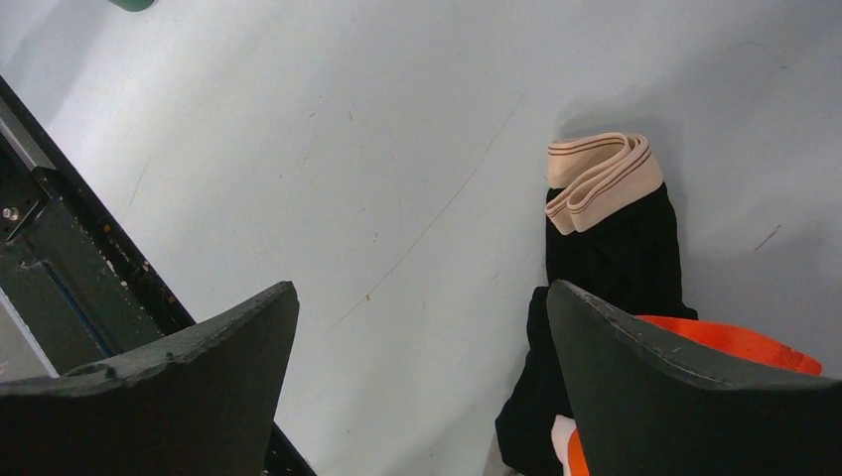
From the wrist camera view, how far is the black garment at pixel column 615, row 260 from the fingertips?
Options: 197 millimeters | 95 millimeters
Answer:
197 millimeters
